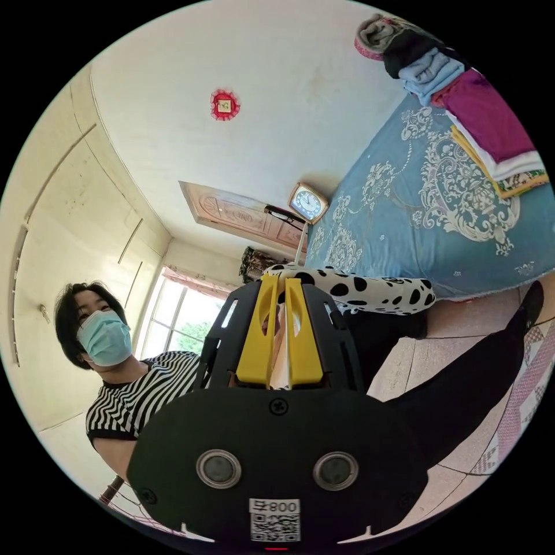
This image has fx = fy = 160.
| line length the clock at (x=306, y=203) to the spot at pixel (x=255, y=188) | 0.63 m |
| the spot at pixel (x=214, y=300) to the clock at (x=306, y=203) depth separation | 2.23 m |
| the spot at pixel (x=252, y=273) depth | 3.11 m |
| camera-to-spot at pixel (x=156, y=330) distance | 3.47 m |
